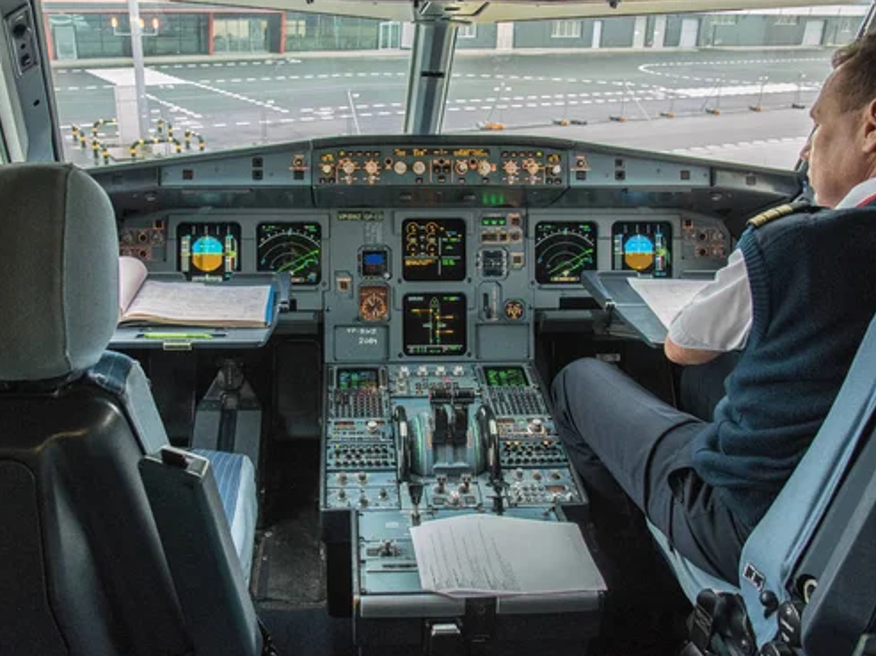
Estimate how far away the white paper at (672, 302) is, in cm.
275.8
